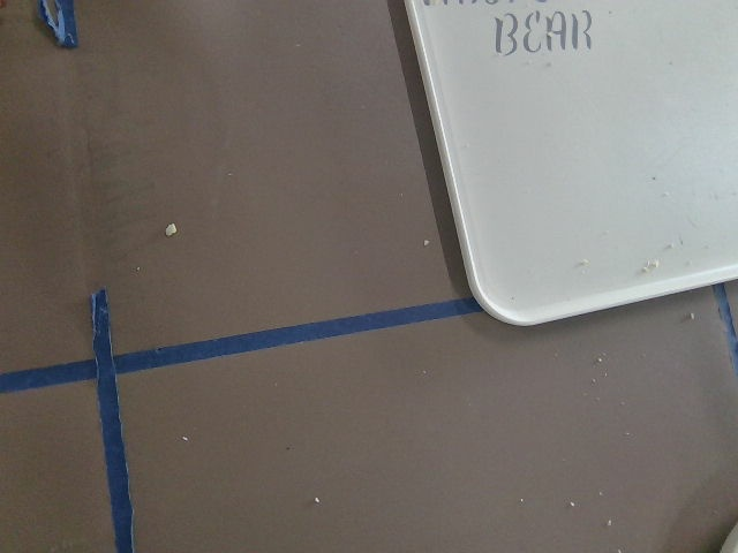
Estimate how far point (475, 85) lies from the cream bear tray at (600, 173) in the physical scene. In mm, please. Approx. 103 millimeters.
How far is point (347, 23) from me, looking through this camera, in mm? Approx. 332 millimeters.
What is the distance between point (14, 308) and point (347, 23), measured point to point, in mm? Approx. 246 millimeters.
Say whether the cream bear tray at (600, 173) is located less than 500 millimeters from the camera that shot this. Yes.
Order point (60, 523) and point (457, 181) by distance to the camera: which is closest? Point (60, 523).
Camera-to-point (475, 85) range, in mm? Approx. 348 millimeters.
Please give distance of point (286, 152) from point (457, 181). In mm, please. Approx. 106 millimeters.
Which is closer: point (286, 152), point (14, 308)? Point (14, 308).
